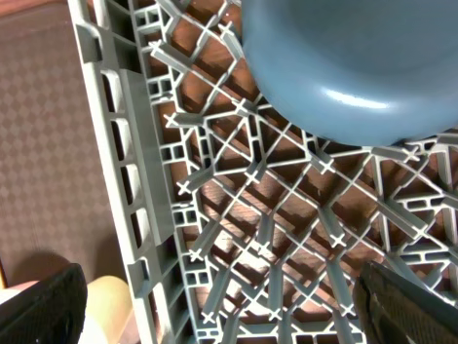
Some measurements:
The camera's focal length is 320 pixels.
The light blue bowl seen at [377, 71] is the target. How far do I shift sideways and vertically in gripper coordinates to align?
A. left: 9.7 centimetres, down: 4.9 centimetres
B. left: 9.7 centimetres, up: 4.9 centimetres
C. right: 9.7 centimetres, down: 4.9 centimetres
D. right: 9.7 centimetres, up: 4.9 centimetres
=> D. right: 9.7 centimetres, up: 4.9 centimetres
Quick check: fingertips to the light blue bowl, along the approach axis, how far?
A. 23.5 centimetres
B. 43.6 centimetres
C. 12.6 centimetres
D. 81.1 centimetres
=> C. 12.6 centimetres
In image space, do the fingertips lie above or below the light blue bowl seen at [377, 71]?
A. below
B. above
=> A. below
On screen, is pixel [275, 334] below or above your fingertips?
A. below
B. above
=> A. below
